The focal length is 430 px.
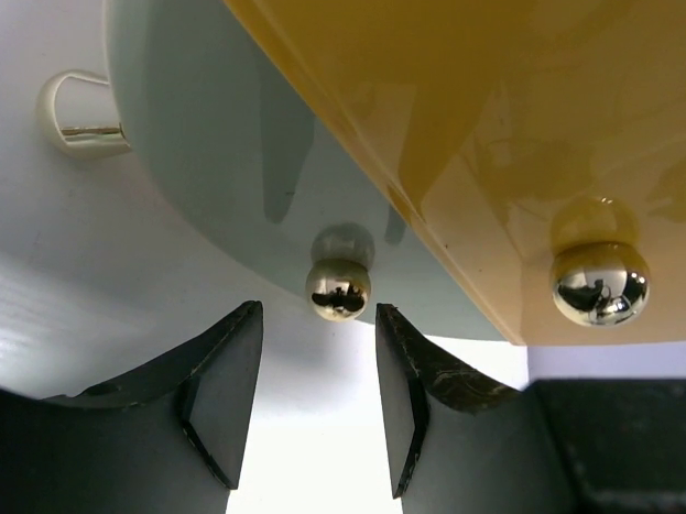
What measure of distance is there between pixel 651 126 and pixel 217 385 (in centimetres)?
9.7

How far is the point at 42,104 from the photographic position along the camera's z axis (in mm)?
122

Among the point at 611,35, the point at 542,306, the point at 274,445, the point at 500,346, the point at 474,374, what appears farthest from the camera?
the point at 500,346

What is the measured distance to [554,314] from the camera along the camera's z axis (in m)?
0.153

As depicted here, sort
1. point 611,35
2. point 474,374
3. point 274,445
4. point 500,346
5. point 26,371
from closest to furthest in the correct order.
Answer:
point 611,35 < point 474,374 < point 26,371 < point 274,445 < point 500,346

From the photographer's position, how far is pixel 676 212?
3.69 inches

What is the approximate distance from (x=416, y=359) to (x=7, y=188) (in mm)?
120

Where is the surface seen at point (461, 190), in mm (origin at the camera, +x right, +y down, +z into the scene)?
(25, -14, 93)

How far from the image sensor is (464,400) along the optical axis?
0.219 ft

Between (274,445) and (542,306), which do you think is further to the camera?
(274,445)

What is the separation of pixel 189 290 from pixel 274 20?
0.129m

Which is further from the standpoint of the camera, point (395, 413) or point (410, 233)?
point (410, 233)

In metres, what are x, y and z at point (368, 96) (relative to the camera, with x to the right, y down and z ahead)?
(0.004, -0.027, 0.072)

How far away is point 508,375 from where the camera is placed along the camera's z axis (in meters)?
0.664

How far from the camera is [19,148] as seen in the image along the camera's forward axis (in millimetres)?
122

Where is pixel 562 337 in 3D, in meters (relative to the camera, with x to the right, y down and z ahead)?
(0.090, 0.033, 0.179)

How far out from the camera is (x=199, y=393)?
3.24 inches

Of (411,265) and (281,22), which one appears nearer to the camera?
(281,22)

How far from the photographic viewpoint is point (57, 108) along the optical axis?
0.121m

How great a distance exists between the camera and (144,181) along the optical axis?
0.156m

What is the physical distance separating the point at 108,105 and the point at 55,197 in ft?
0.107

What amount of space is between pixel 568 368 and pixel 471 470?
0.912 meters
